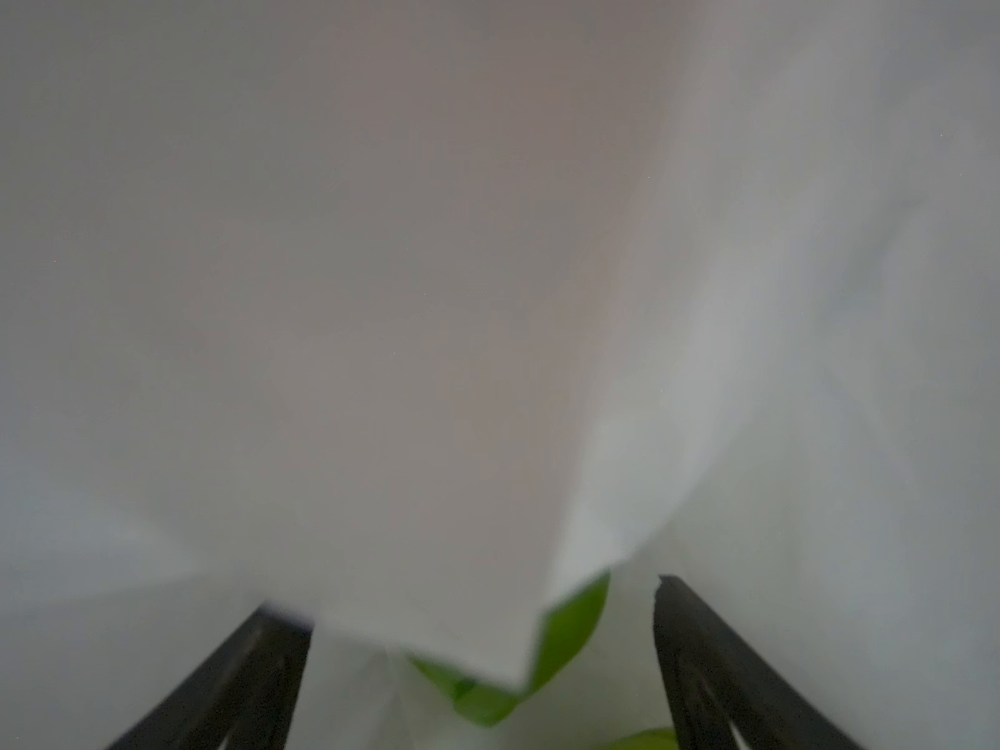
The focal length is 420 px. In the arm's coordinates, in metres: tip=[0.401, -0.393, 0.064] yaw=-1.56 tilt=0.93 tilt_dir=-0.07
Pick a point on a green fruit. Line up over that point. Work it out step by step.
Green fruit: at (565, 642)
Spot straight below the gripper: (461, 601)
Offset right in the picture ≈ 0.035 m
Offset up in the picture ≈ -0.011 m
Picture right, in the arm's axes = (cos(yaw), sin(yaw)) = (cos(-1.56), sin(-1.56)) = (0.011, -1.000)
Picture up, in the arm's axes = (-sin(yaw), cos(yaw)) = (1.000, 0.011)
Move = offset right · picture right + offset up · picture up = 0.035 · (0.011, -1.000) + (-0.011) · (1.000, 0.011) = (-0.011, -0.035) m
Goal = tip + move = (0.401, -0.393) + (-0.011, -0.035) = (0.390, -0.428) m
Length of the move = √((-0.011)² + (-0.035)²) = 0.037 m
Already lined up (within 0.02 m)? 0.037 ≥ 0.02, so no
